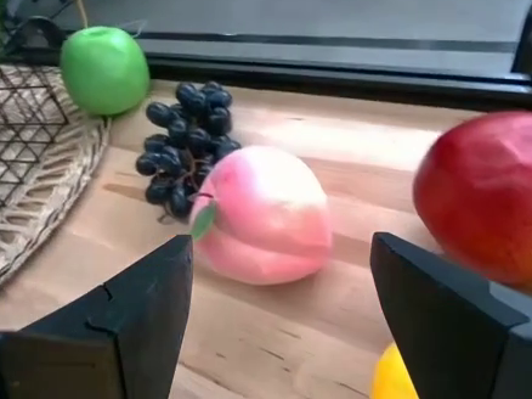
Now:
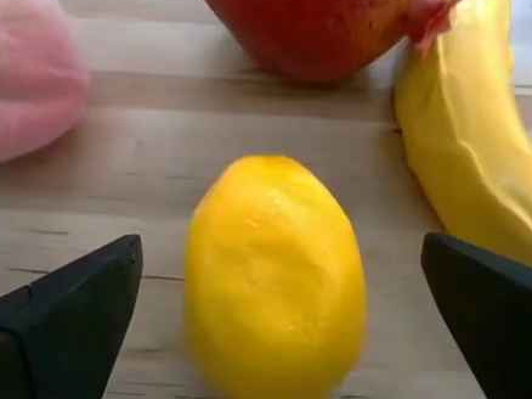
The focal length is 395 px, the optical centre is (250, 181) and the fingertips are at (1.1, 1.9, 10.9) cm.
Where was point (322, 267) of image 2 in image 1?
out of view
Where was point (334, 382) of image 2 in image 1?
out of view
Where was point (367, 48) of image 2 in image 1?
out of view
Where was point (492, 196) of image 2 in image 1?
out of view
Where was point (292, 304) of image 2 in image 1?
out of view
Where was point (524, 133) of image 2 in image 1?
out of view
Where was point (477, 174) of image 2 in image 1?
out of view
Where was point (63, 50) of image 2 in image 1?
[323, 233]
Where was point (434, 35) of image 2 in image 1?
out of view
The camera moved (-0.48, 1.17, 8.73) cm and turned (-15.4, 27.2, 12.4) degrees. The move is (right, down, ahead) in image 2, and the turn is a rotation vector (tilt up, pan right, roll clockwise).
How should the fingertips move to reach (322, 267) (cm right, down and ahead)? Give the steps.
In image 1: out of view, so can't triangulate
Depth by eye ≈ 9.1 cm
Right of the camera = (x - centre x) · depth / focal length = (322 - 250) · 9.1 / 395 = 1.7 cm
Down from the camera = (y - centre y) · depth / focal length = (267 - 181) · 9.1 / 395 = 2.0 cm
From the fingertips = (right, down, depth) - fingertips = (1.7, 2.0, 9.1) - (1.1, 1.9, 10.9) = (0.6, 0.1, -1.8) cm
Between the fingers? yes
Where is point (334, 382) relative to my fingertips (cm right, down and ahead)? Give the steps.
In image 1: out of view, so can't triangulate
Depth by eye ≈ 9.2 cm
Right of the camera = (x - centre x) · depth / focal length = (334 - 250) · 9.2 / 395 = 2.0 cm
Down from the camera = (y - centre y) · depth / focal length = (382 - 181) · 9.2 / 395 = 4.7 cm
From the fingertips = (right, down, depth) - fingertips = (2.0, 4.7, 9.2) - (1.1, 1.9, 10.9) = (0.9, 2.8, -1.7) cm
Between the fingers? no
